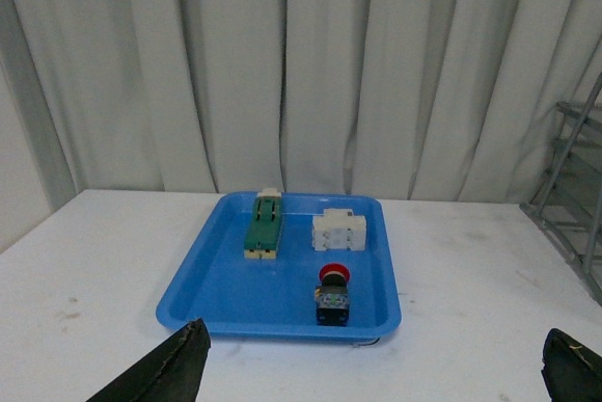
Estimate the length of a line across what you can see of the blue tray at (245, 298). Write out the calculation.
Physical size ≈ 26.1 cm
Edge pixels: (184, 261), (392, 270)
Size in pixels = √((392 - 184)² + (270 - 261)²) = 208 px
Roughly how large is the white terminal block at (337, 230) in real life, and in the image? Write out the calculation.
Physical size ≈ 7.4 cm
Edge pixels: (312, 230), (365, 230)
Size in pixels = 365 - 312 = 53 px
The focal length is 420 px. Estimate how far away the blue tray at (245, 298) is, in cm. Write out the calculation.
Distance from the camera = focal length · physical size / size in pixels = 420 · 26.1 / 208 = 52.7 cm
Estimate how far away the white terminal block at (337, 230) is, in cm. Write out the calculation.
Distance from the camera = focal length · physical size / size in pixels = 420 · 7.4 / 53 = 58.6 cm
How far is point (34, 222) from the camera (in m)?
0.637
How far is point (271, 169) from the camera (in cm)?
70.5
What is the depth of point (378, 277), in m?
0.526
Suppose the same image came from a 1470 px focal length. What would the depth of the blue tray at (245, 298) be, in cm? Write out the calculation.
Distance from the camera = focal length · physical size / size in pixels = 1470 · 26.1 / 208 = 184.5 cm
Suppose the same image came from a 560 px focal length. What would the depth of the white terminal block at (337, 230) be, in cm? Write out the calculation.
Distance from the camera = focal length · physical size / size in pixels = 560 · 7.4 / 53 = 78.2 cm
